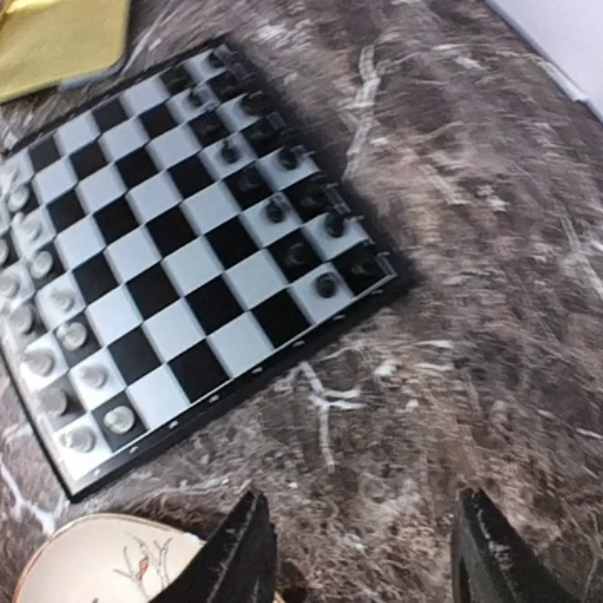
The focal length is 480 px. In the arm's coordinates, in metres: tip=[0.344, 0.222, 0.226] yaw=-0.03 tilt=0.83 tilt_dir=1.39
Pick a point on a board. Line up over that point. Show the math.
Board: pixel (197, 264)
Where the gripper would land: (311, 469)
Error right in the picture ≈ -0.082 m
Error up in the picture ≈ 0.131 m
Picture right, in the arm's axes = (cos(yaw), sin(yaw)) = (cos(-0.03), sin(-0.03)) = (1.000, -0.030)
Picture up, in the arm's axes = (-sin(yaw), cos(yaw)) = (0.030, 1.000)
Move = error right × picture right + error up × picture up = -0.082 × (1.000, -0.030) + 0.131 × (0.030, 1.000) = (-0.078, 0.133) m
New position = tip + move = (0.344, 0.222) + (-0.078, 0.133) = (0.266, 0.355) m
Distance to move = √((-0.078)² + 0.133²) = 0.154 m
Lined up already (within 0.02 m)? 0.154 ≥ 0.02, so no
